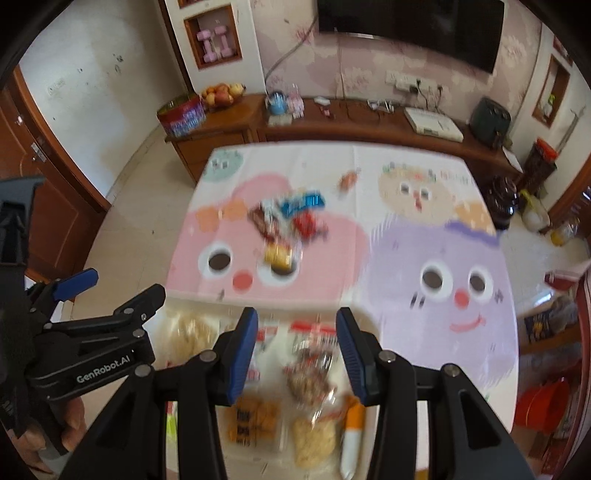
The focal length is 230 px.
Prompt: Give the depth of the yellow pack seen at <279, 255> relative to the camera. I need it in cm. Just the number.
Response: 34.3

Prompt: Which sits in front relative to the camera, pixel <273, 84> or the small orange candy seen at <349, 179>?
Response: small orange candy seen at <349, 179>

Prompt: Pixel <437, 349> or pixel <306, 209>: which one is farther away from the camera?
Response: pixel <306, 209>

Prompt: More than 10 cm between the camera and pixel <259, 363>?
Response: yep

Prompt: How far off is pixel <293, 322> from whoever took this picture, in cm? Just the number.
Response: 29.1

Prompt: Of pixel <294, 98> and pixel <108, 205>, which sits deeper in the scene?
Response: pixel <108, 205>

